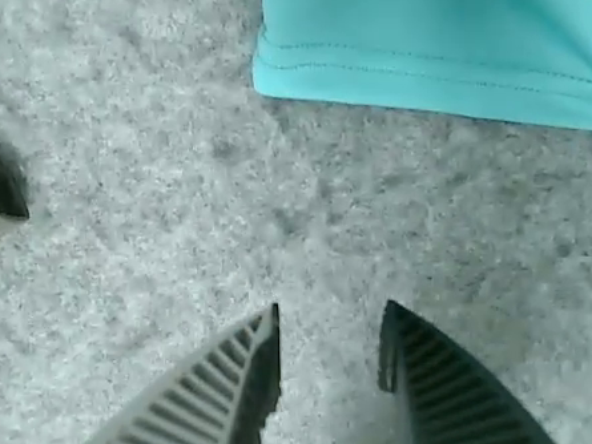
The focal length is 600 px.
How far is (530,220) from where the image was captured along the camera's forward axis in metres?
0.19

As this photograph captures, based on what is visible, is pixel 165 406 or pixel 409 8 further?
pixel 409 8

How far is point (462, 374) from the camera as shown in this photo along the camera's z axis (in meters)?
0.11

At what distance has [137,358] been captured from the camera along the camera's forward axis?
213 mm

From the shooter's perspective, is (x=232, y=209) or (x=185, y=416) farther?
(x=232, y=209)

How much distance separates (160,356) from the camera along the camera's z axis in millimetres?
212

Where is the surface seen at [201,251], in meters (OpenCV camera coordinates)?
(-0.030, 0.010, 0.194)

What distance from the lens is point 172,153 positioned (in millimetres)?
183

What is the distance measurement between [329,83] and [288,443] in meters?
0.14

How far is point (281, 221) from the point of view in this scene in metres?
0.19

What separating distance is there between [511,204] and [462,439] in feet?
0.36

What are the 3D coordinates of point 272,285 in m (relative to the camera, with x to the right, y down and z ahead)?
(-0.008, 0.021, 0.198)

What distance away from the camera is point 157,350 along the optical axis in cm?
21.1

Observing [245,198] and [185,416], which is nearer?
[185,416]

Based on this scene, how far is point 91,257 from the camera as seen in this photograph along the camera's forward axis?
196 millimetres

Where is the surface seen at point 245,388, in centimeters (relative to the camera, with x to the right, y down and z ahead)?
(-0.9, 2.8, 10.3)

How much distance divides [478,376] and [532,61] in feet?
0.31

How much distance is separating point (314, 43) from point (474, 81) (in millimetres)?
44

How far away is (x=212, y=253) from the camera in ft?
0.64

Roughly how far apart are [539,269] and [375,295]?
54 millimetres

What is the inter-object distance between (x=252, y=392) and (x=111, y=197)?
0.335 ft
